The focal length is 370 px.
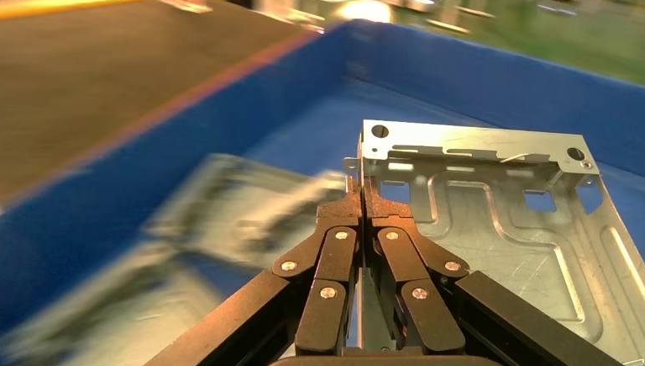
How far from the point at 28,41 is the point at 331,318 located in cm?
104.4

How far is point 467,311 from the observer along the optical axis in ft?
0.298

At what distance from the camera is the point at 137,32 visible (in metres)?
0.874

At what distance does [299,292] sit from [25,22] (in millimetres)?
1171

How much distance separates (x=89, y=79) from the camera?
68.5 centimetres

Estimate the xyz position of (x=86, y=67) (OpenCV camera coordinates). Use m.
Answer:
(-0.457, -0.224, 0.724)

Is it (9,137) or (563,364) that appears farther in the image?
(9,137)

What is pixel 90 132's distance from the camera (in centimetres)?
54.5

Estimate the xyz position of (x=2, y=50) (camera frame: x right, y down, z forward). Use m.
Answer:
(-0.664, -0.275, 0.782)

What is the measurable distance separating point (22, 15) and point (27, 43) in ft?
0.767

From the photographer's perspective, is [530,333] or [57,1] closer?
[530,333]

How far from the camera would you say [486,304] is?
8.3cm

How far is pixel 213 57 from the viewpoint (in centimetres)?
75.9

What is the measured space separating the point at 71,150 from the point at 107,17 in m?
0.625

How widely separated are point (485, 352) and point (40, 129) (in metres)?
0.659

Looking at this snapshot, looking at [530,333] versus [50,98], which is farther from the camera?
[50,98]

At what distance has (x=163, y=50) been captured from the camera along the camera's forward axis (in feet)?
2.595

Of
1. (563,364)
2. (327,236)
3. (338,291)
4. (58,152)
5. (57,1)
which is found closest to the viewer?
(563,364)

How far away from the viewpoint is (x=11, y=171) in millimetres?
473

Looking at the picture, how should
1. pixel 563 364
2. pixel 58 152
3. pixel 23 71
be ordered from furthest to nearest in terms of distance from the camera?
pixel 23 71, pixel 58 152, pixel 563 364

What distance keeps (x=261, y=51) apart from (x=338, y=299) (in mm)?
777

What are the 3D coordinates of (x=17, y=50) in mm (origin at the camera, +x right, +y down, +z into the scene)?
(-641, -279, 789)

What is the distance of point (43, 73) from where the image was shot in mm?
700
